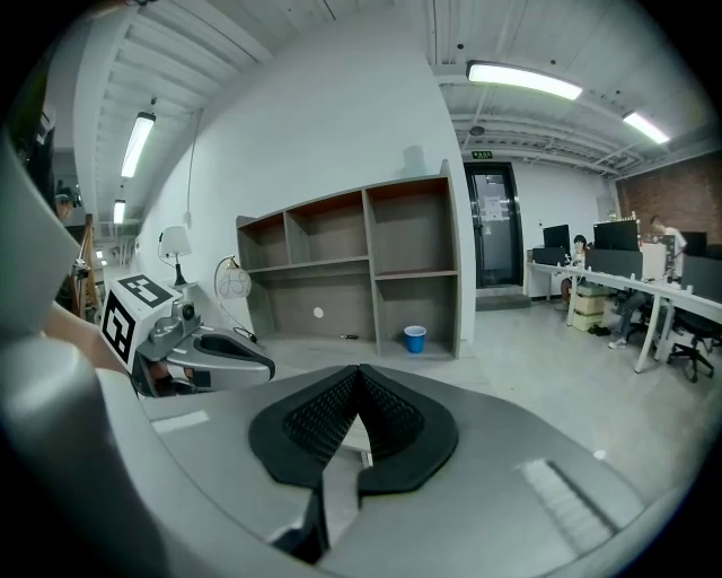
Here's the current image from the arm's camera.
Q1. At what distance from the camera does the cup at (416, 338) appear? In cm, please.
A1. 53.8

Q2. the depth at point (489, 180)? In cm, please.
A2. 247.8

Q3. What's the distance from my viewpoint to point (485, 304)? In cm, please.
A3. 265.2

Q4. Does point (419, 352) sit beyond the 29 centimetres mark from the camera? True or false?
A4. True

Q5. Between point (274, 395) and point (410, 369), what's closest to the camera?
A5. point (274, 395)

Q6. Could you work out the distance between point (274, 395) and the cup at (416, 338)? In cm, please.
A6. 54.3

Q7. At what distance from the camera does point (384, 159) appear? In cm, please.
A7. 56.3

